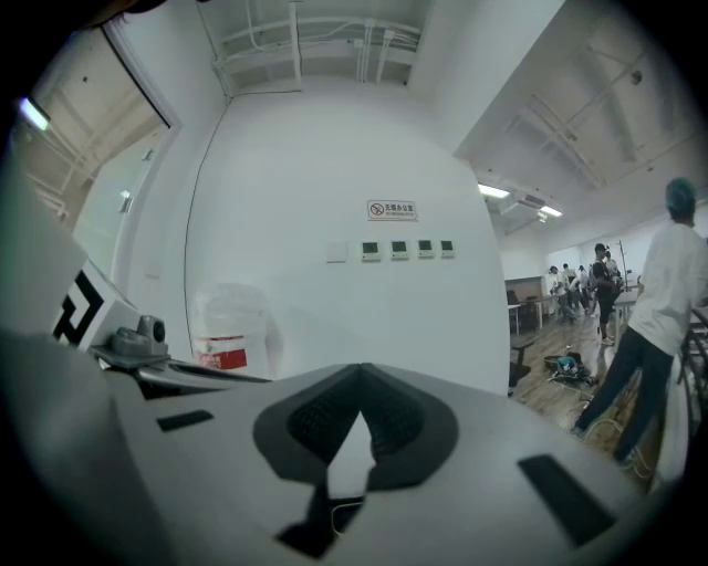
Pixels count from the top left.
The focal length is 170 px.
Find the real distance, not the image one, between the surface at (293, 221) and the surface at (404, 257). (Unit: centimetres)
Approximately 53.1 cm
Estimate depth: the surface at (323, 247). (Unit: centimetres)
Approximately 70.9 cm
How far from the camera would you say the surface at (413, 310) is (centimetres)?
Approximately 71.4 cm
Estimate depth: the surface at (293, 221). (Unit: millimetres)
Approximately 711 mm
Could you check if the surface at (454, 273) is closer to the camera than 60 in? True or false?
True
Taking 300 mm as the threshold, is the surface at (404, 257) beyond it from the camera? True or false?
True
